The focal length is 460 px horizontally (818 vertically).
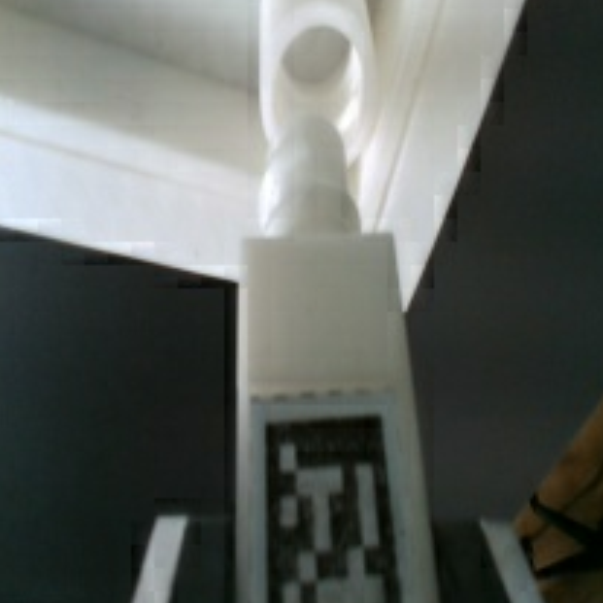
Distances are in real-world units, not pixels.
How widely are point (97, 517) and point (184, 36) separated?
18.8cm

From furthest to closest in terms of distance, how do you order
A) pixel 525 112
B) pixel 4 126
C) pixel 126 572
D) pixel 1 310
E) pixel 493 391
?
pixel 126 572
pixel 493 391
pixel 1 310
pixel 525 112
pixel 4 126

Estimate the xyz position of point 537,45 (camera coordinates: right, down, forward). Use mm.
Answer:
(79, -48, 156)

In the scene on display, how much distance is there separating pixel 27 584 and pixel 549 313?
318mm

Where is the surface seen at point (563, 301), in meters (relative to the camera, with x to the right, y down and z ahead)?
(0.120, 0.000, 0.213)

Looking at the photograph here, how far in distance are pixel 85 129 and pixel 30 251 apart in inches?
2.82

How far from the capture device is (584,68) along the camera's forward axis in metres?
0.161

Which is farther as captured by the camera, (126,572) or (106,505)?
(126,572)

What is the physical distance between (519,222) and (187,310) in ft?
0.460

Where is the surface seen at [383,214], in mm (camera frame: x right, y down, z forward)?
(26, -16, 146)

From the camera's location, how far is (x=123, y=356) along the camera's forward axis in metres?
0.209

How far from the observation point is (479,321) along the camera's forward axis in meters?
0.215

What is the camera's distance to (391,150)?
0.446ft

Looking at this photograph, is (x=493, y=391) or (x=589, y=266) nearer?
(x=589, y=266)

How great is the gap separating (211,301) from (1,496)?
0.148 metres

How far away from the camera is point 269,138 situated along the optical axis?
5.25 inches

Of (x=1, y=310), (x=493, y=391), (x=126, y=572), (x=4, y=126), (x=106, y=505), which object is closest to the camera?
(x=4, y=126)

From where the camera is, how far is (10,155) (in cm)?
12.8

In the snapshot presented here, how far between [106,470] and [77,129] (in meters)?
0.149

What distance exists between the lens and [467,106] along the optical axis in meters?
0.131

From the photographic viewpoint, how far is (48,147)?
0.128 m

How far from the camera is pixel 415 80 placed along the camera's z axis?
12.7cm
